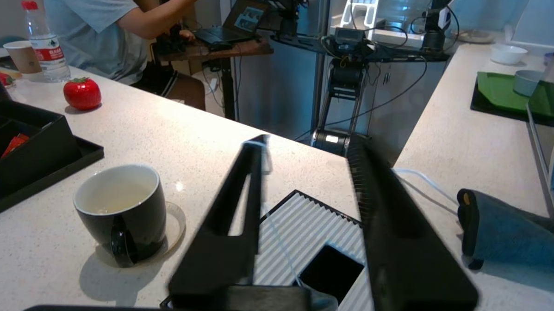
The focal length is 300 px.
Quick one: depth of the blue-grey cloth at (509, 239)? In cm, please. Approximately 34.1 centimeters.
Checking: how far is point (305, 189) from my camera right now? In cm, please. Estimated at 48.6 centimeters.
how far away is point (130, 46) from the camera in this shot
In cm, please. I'd estimate 133.2 centimeters.
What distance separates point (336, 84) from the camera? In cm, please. About 134.1 centimeters from the camera.
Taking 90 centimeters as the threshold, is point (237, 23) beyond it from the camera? Yes.
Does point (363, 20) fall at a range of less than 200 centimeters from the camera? Yes.
